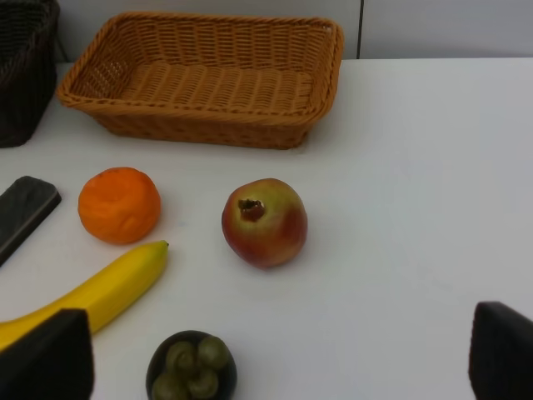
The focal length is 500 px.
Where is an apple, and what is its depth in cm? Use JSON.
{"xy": [264, 222], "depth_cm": 39.7}
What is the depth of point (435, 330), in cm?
40.2
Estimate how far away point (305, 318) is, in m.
0.417
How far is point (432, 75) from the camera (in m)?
0.626
